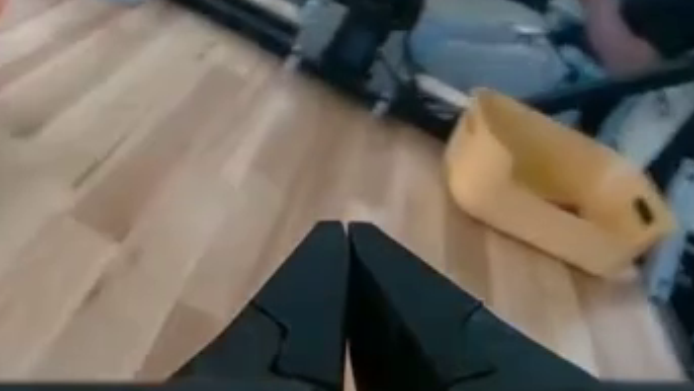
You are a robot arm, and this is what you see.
**Question:** The surface at (284,128) is how far from the camera?
**Answer:** 58.7 centimeters

**Question:** The surface at (201,152) is how far from the camera?
**Answer:** 49.5 centimeters

**Question:** The surface at (411,361) is how far from the camera?
**Answer:** 7.0 centimeters

